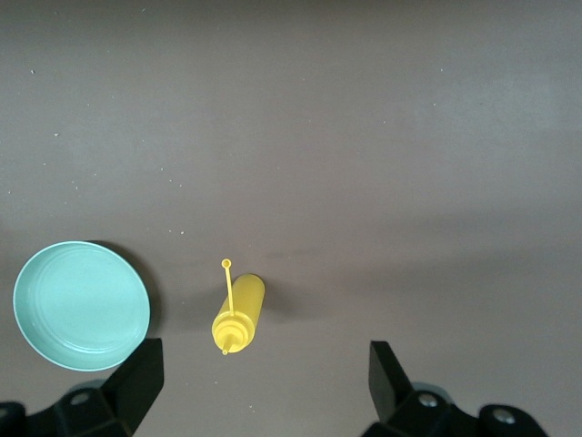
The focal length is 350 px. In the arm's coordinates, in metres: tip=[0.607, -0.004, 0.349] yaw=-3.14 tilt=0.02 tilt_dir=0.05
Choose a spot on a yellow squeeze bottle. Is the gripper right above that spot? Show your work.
Yellow squeeze bottle: at (237, 319)
Where the gripper would land: (288, 233)
Error right in the picture ≈ -0.052 m
Error up in the picture ≈ -0.072 m
Picture right, in the arm's axes = (cos(yaw), sin(yaw)) = (cos(-3.14), sin(-3.14)) = (-1.000, -0.002)
Picture up, in the arm's axes = (-sin(yaw), cos(yaw)) = (0.002, -1.000)
Move = error right × picture right + error up × picture up = -0.052 × (-1.000, -0.002) + (-0.072) × (0.002, -1.000) = (0.052, 0.072) m
New position = tip + move = (0.607, -0.004) + (0.052, 0.072) = (0.659, 0.068) m
Distance to move = √(0.052² + 0.072²) = 0.089 m
Lined up (within 0.02 m)? 0.089 ≥ 0.02, so no
